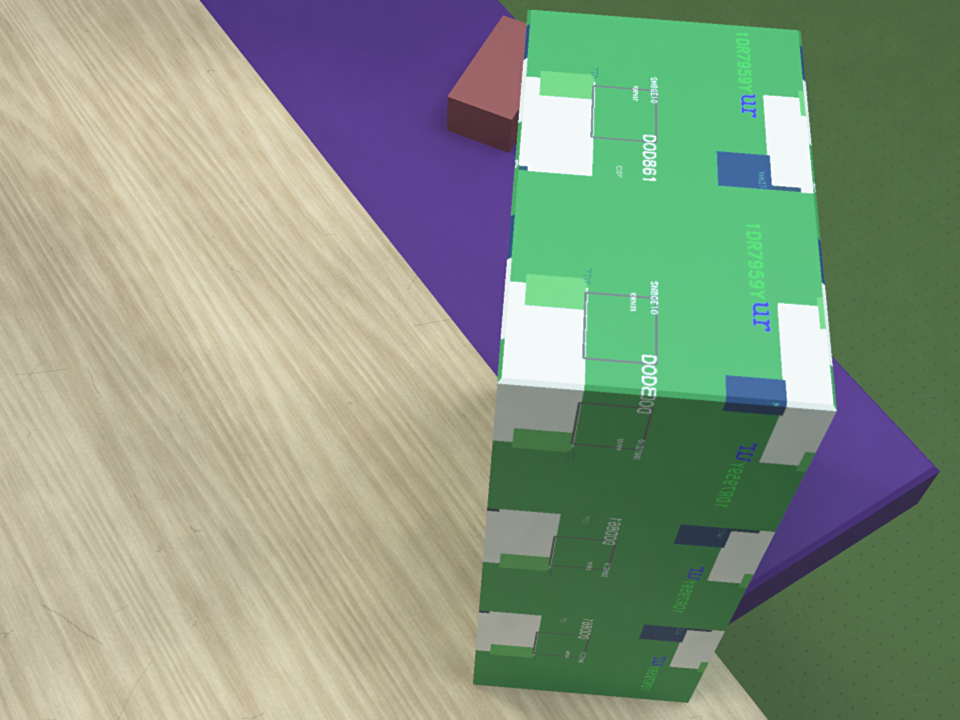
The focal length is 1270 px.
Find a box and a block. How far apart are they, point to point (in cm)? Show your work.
Box: pixel (649, 350), depth ≈ 23.4 cm
Block: pixel (491, 89), depth ≈ 47.5 cm
Offset across the image ≈ 10.3 cm
Depth offset = 47.5 - 23.4 = 24.1 cm
Straight-line distance = sqrt(offset across the image^2 + depth offset^2) = sqrt(10.3^2 + 24.1^2) = 26.2 cm
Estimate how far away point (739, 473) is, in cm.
25.0
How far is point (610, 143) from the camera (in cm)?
26.3
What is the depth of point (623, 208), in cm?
25.3
